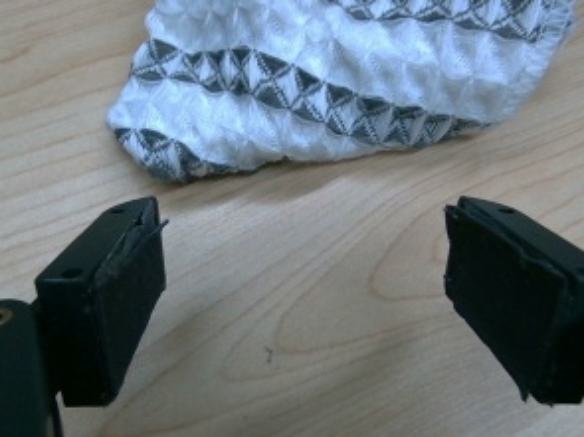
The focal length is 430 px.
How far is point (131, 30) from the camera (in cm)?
15.2
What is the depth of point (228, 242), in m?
0.120
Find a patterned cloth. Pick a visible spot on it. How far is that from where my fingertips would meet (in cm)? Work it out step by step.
Where the fingertips would meet: pixel (296, 219), depth ≈ 10.8 cm
Patterned cloth: pixel (295, 80), depth ≈ 11.8 cm
Ahead = object depth - fingertip depth = 11.8 - 10.8 = 1.0 cm
Right of the fingertips ≈ 0.0 cm
Down from the fingertips ≈ -3.9 cm
Total distance = sqrt(ahead^2 + right^2 + down^2) = sqrt(1.0^2 + 0.0^2 + (-3.9)^2) = 4.0 cm
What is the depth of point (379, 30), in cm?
11.7
